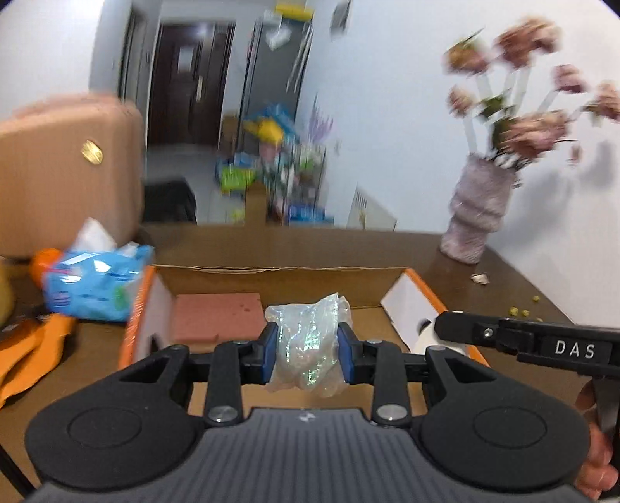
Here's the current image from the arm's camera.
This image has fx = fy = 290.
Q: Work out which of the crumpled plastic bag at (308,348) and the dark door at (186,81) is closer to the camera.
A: The crumpled plastic bag.
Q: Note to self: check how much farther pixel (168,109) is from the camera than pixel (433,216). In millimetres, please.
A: 2626 millimeters.
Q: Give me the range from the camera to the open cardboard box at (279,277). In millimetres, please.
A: 338 millimeters.
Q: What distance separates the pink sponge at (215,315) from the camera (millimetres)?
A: 295 millimeters.
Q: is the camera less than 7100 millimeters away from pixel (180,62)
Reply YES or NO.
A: YES.
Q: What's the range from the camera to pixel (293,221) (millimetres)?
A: 1845 millimeters.
